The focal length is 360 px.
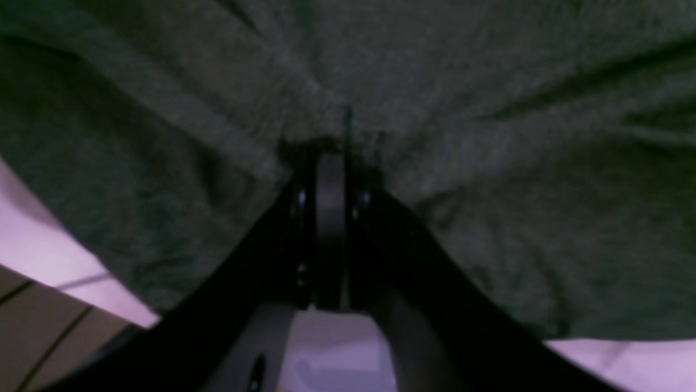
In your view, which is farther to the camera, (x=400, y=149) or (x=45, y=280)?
(x=45, y=280)

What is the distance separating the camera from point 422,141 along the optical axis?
123mm

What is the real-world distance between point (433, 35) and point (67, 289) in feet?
0.66

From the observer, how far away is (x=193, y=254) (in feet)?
0.47

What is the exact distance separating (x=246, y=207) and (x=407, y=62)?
78mm

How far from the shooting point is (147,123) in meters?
0.13

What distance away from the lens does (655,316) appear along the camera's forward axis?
132 mm

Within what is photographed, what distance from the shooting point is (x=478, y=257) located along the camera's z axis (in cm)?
13.1

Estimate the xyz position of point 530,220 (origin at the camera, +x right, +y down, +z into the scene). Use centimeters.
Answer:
(6.5, 0.9, 12.8)

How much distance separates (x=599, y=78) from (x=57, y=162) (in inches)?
7.95

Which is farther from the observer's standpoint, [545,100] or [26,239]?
[26,239]

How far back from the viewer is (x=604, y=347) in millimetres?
145

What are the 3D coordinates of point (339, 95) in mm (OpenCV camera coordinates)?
(-3, -34, 122)

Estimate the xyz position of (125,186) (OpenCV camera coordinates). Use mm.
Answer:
(-91, -4, 142)

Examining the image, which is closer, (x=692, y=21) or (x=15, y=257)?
(x=692, y=21)

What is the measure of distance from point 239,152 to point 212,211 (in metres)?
0.03

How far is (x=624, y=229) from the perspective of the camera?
129mm

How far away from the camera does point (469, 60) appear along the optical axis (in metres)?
0.12

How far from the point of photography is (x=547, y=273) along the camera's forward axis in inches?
5.21

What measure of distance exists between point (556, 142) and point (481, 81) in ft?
0.11

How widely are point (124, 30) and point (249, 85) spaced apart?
4.9cm
